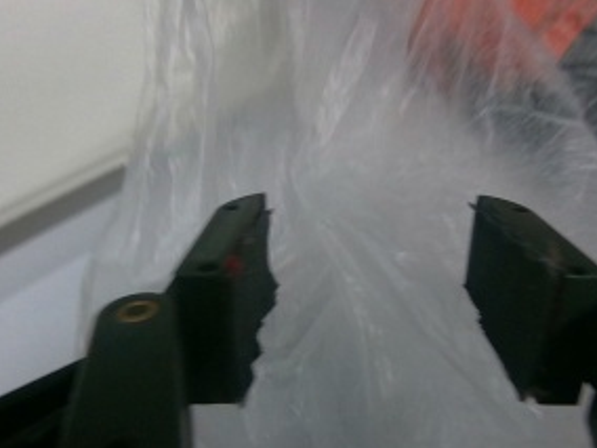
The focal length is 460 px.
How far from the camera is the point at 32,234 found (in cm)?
17.3

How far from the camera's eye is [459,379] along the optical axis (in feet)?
0.466

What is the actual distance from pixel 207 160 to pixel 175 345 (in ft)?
0.454

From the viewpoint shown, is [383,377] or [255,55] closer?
[383,377]

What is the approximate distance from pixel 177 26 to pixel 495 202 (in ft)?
0.659

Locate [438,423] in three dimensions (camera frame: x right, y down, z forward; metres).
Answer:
(0.042, 0.060, 0.135)

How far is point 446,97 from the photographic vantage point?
211 millimetres

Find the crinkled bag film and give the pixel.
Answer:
[356, 99]

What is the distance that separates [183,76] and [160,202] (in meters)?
0.071

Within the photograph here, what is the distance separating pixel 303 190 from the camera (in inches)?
7.30

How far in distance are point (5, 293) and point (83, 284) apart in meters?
0.025

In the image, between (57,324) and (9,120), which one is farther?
(9,120)

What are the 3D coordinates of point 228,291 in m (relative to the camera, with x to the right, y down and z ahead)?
(-0.011, 0.010, 0.073)

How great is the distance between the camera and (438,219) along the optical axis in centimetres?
17.7

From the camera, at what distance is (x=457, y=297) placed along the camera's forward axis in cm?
15.8

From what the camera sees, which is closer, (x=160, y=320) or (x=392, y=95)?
(x=160, y=320)

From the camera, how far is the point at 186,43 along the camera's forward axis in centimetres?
23.1

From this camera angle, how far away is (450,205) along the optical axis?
181mm
